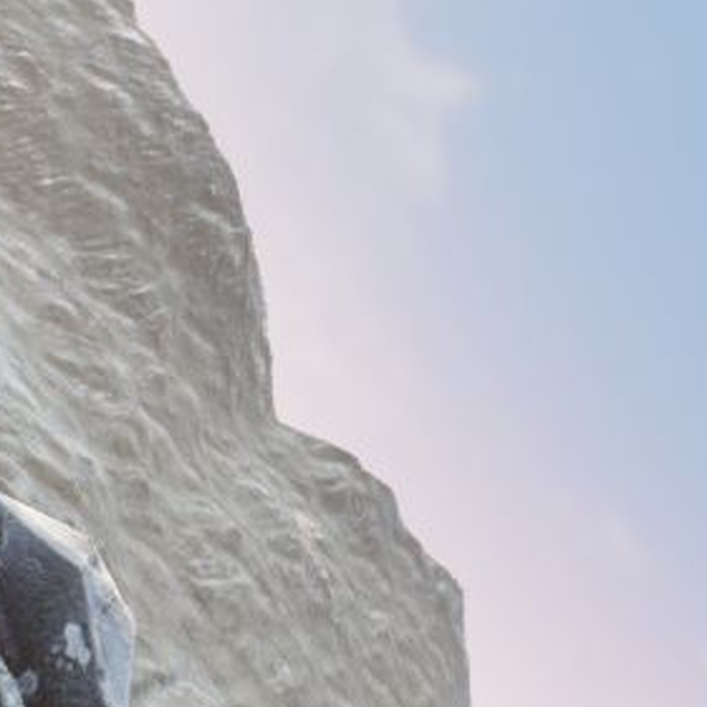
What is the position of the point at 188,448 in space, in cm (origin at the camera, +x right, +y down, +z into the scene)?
(-1549, 875, 7356)

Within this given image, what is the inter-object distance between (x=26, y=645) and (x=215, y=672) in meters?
36.0

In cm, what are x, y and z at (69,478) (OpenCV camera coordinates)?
(-1482, 648, 4114)

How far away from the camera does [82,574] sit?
55.8 feet

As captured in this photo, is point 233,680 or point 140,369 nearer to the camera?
point 233,680

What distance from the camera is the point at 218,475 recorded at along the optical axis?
77121 millimetres

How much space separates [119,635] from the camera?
18.1 m

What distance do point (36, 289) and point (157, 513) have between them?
19.8m

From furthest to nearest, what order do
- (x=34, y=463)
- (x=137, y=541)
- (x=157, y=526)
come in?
(x=157, y=526) > (x=137, y=541) > (x=34, y=463)

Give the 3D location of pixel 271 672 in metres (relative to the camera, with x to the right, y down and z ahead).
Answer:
(-6.14, 22.93, 57.61)

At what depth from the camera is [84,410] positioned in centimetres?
5438

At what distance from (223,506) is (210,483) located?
2624 millimetres

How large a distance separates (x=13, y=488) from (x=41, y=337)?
1001 inches

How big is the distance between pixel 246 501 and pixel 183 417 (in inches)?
410

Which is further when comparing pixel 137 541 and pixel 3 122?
pixel 3 122

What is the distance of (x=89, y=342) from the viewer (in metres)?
61.6

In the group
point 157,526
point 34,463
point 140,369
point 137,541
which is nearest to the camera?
point 34,463

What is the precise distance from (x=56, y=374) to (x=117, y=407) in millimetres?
6038

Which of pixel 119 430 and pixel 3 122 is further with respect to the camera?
pixel 3 122

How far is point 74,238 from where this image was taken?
74966 millimetres

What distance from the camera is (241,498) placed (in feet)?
255

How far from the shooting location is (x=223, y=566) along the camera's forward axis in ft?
202

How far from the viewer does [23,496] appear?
34.1 m
